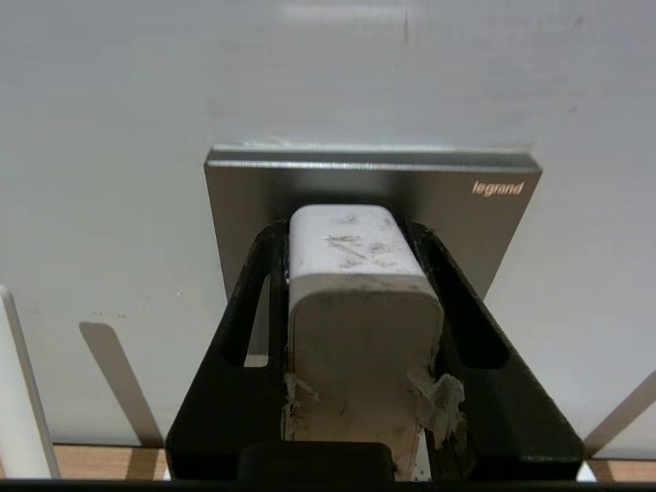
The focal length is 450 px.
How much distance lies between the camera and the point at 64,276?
16.3 centimetres

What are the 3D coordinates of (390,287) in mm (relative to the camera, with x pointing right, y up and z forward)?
(12, -8, 90)

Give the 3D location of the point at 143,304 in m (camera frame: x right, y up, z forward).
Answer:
(-0.074, -0.023, 0.175)

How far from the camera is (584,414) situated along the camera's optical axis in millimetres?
236

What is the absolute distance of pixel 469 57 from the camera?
109 mm

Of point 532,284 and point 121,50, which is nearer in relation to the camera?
point 121,50

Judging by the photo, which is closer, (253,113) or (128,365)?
(253,113)

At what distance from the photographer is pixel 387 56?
10.8 centimetres

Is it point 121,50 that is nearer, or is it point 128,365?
point 121,50

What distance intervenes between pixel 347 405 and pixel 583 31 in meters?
0.10

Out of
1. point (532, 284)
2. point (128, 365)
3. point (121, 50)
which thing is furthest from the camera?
point (128, 365)

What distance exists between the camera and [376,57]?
109mm

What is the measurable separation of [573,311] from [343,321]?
12.7cm

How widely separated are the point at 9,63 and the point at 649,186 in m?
0.18

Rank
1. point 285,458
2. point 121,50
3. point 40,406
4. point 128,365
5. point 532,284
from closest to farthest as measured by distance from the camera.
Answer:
1. point 285,458
2. point 121,50
3. point 40,406
4. point 532,284
5. point 128,365

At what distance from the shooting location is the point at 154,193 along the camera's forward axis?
0.447 feet

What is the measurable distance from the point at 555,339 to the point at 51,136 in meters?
0.20

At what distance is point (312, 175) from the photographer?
0.394ft

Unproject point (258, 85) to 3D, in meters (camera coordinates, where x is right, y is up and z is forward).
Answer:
(-0.018, 0.041, 0.113)

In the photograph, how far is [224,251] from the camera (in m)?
0.14

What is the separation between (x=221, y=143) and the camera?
0.12 meters

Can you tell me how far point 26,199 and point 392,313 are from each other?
0.405ft
